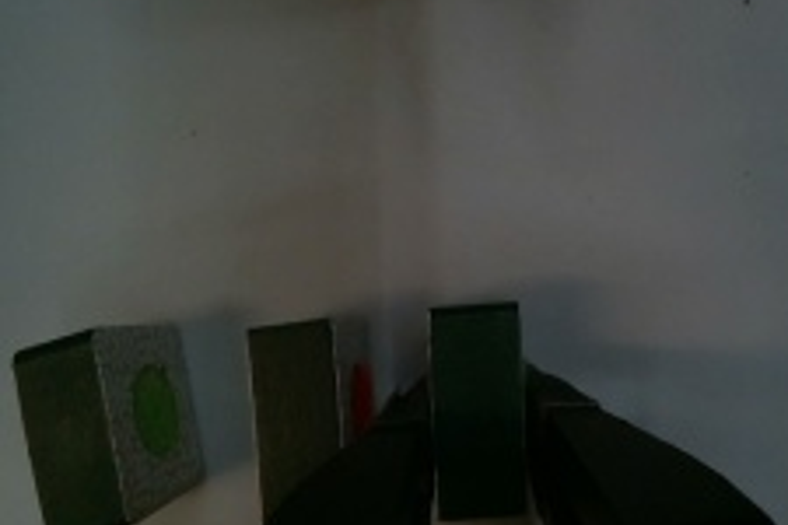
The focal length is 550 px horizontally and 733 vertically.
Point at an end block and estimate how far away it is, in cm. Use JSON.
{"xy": [474, 397], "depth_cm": 12.0}
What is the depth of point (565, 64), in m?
0.155
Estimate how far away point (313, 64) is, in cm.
15.9
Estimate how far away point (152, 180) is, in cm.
16.3
